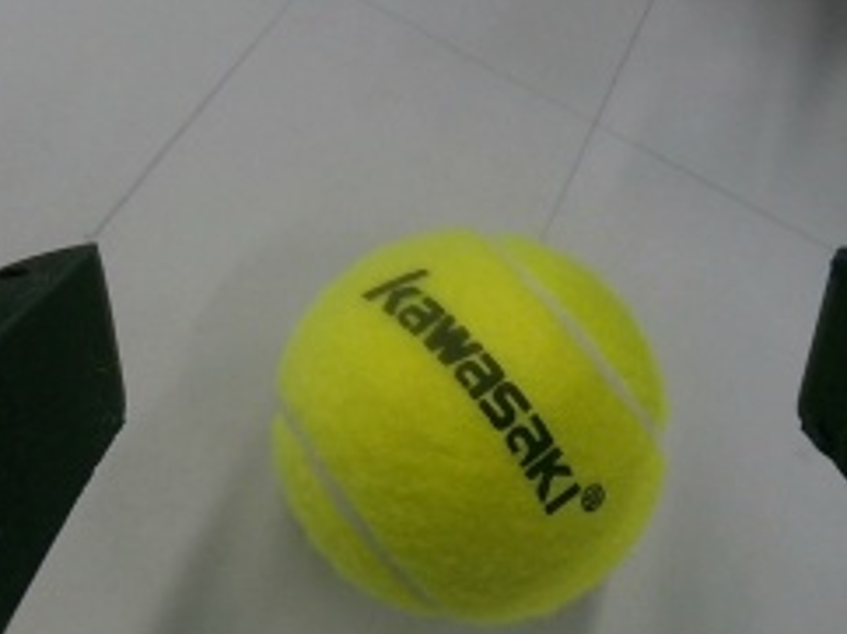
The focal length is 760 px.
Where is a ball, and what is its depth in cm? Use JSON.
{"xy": [467, 422], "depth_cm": 10.1}
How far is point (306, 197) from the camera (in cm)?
18.3
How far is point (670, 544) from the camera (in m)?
0.166
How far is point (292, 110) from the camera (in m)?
0.193
